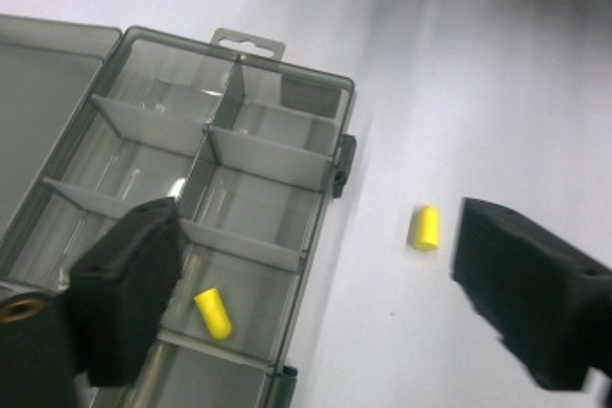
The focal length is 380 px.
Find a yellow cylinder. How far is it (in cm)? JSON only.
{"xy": [208, 301], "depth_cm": 18.6}
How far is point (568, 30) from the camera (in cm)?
27.4
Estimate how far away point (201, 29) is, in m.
0.27
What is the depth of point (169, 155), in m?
0.23
